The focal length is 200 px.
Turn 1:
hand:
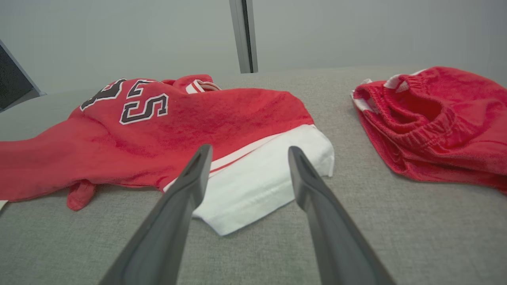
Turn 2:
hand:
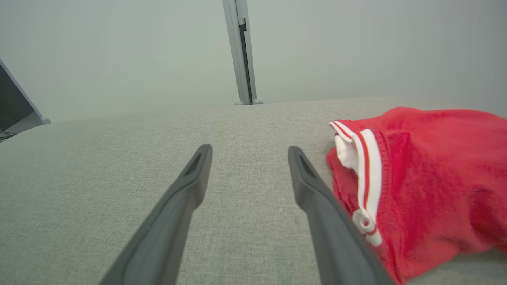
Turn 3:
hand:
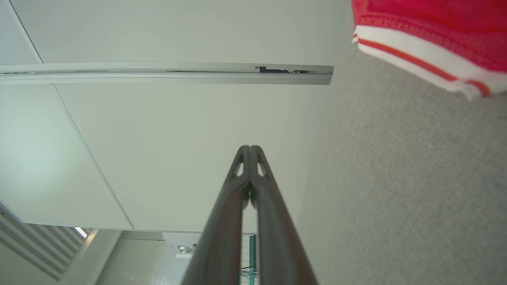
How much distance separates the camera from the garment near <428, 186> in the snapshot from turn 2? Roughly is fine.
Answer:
About 0.13 m.
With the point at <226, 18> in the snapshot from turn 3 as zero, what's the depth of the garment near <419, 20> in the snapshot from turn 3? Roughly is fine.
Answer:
About -0.48 m.
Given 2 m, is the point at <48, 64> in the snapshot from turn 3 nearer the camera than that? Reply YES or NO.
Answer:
YES.
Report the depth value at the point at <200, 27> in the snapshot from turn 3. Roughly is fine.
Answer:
About 0.59 m.
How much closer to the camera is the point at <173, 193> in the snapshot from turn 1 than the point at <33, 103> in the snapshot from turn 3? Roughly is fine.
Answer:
0.70 m.
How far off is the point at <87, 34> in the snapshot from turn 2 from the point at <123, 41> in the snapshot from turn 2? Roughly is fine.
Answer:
About 0.13 m.
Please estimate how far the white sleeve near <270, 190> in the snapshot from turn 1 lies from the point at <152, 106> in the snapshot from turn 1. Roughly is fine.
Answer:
About 0.15 m.
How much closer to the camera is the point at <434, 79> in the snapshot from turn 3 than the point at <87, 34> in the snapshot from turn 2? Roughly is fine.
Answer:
0.55 m.
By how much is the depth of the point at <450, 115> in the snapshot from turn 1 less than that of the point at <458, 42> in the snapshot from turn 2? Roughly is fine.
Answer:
0.39 m.
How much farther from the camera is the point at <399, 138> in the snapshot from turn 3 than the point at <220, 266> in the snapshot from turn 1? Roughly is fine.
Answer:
0.04 m.
